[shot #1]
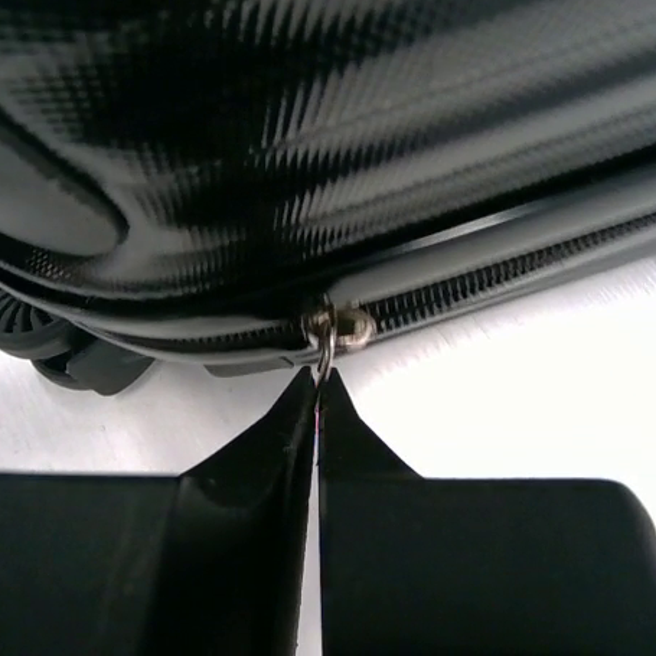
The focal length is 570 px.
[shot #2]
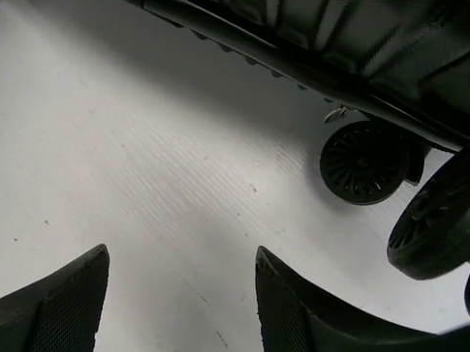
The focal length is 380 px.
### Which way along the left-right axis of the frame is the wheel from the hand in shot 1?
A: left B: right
A

